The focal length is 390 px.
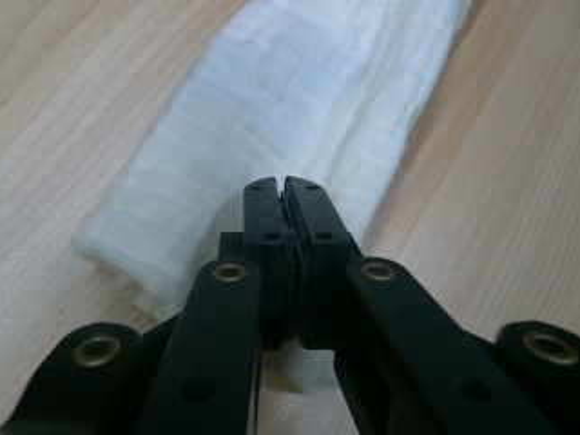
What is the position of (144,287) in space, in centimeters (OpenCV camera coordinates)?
(-3.8, 1.8, 10.0)

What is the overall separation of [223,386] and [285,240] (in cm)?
3.7

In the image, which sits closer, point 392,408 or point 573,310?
point 392,408

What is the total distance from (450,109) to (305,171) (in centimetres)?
7.2

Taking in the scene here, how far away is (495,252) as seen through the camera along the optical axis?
0.460 feet

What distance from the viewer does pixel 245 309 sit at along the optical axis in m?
0.064

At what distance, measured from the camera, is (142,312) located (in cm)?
10.0

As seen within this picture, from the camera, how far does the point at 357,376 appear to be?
73mm

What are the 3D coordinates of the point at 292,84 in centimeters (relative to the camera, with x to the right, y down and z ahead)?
(0.1, -4.5, 13.2)

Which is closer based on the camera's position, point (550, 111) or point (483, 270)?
point (483, 270)

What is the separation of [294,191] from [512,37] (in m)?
0.144

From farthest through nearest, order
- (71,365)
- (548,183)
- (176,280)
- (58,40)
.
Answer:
(548,183), (58,40), (176,280), (71,365)

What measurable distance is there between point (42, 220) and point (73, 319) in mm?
31

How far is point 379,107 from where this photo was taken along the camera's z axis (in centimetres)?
14.8

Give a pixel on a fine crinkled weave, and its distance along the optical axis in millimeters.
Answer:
[303,116], 131 millimeters

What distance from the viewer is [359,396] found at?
0.072 meters

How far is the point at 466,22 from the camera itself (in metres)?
0.177

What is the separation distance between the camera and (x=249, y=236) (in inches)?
3.23
